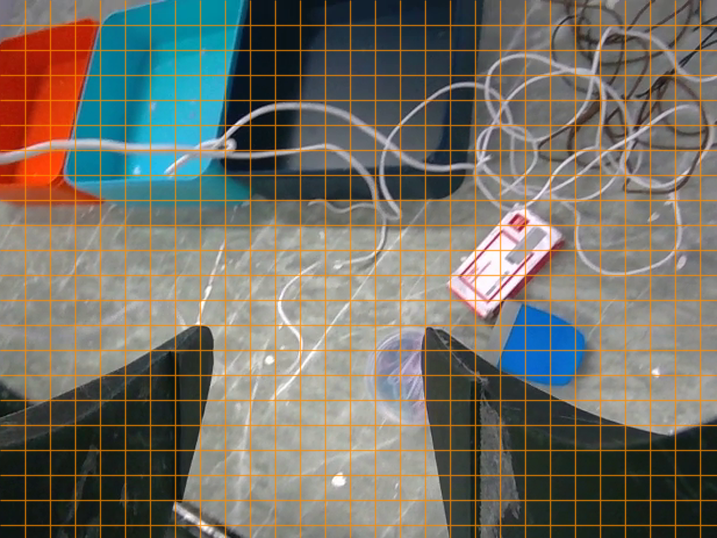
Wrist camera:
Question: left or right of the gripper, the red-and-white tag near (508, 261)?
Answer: right

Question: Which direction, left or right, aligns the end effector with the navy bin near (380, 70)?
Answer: right

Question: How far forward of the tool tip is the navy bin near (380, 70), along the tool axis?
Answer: 31.6 cm

